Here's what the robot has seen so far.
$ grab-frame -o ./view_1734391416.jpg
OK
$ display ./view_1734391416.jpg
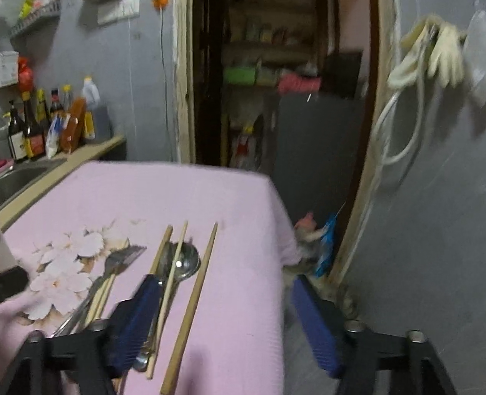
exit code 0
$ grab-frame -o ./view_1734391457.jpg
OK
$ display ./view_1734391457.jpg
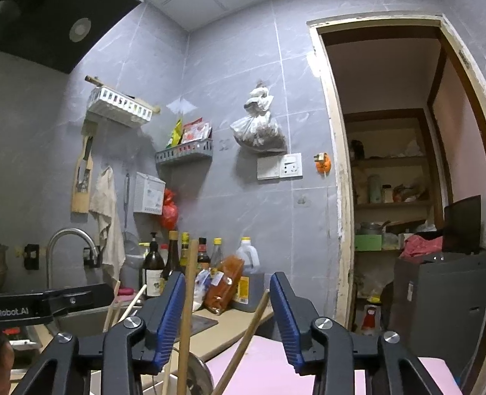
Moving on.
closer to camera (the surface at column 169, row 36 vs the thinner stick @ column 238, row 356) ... thinner stick @ column 238, row 356
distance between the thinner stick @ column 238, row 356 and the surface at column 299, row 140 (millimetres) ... 805
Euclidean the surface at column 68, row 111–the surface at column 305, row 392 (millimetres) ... 1032
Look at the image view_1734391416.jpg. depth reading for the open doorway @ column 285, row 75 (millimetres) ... 1650
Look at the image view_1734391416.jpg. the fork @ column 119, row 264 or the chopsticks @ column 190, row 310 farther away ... fork
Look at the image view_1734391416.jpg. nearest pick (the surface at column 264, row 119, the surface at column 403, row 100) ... surface at column 403, row 100
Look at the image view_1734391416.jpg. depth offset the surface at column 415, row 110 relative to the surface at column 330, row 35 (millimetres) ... -863
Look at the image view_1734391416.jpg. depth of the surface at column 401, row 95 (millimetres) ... 614
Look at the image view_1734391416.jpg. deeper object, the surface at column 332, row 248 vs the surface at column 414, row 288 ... surface at column 332, row 248
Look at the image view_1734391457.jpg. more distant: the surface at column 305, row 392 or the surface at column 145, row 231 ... surface at column 145, row 231
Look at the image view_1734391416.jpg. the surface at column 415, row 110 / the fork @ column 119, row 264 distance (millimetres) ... 894
